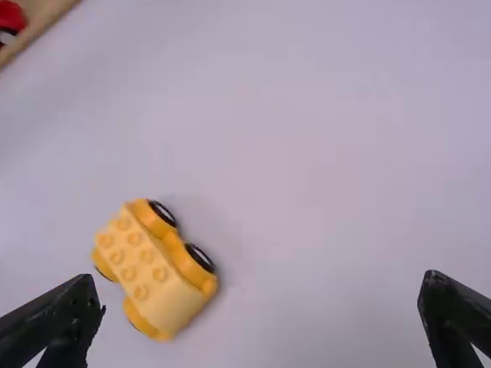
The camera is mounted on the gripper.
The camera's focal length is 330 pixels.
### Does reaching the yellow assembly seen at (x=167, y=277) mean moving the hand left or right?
left

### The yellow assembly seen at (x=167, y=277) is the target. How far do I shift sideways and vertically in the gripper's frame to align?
57 mm left, 77 mm down

